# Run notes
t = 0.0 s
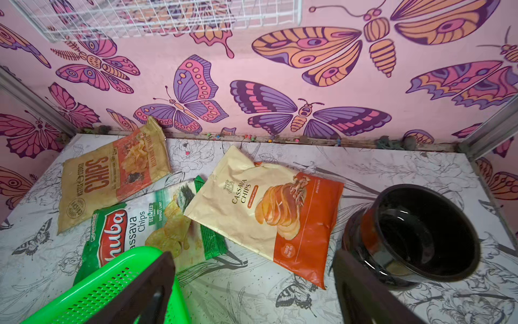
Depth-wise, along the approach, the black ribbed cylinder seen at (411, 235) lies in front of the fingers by 10.6 centimetres.
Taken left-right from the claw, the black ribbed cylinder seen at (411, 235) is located 20.0 centimetres right.
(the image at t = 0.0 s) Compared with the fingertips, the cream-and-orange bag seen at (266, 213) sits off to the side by 2.3 centimetres right.
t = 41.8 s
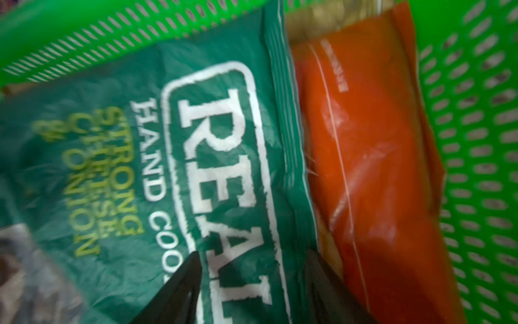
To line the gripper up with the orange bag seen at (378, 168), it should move 5.8 centimetres right and 4.6 centimetres up.
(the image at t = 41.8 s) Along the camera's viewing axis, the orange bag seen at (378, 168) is 8.5 centimetres out.
